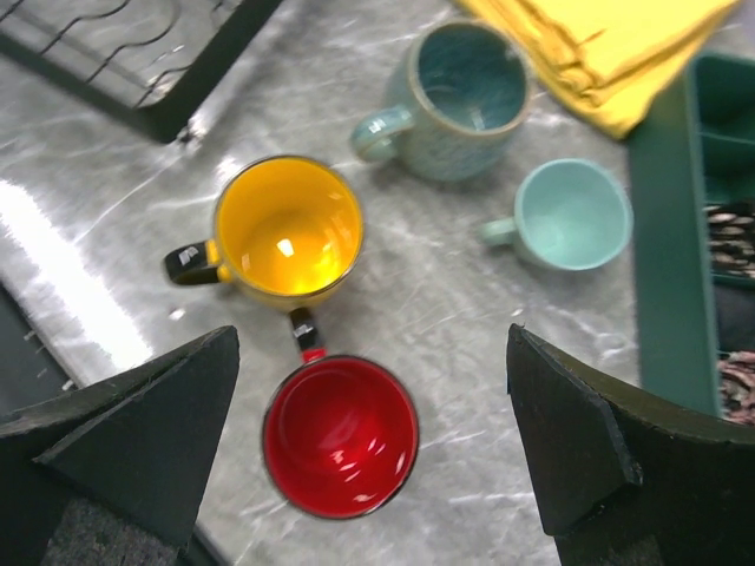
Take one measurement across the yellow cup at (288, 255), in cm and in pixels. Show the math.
Actual size ~ 8.5 cm
Endpoints: (220, 198), (332, 293)
Size in pixels = sqrt((332 - 220)**2 + (293 - 198)**2) = 147 px
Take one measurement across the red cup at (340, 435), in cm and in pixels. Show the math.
Actual size ~ 8.7 cm
Endpoints: (320, 515), (360, 357)
Size in pixels = sqrt((360 - 320)**2 + (515 - 357)**2) = 163 px
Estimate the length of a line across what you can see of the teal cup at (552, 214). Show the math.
Actual size ~ 8.6 cm
Endpoints: (521, 185), (605, 263)
Size in pixels = sqrt((605 - 521)**2 + (263 - 185)**2) = 115 px
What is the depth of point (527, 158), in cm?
41.5
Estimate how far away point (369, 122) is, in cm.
31.4
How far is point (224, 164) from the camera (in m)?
0.358
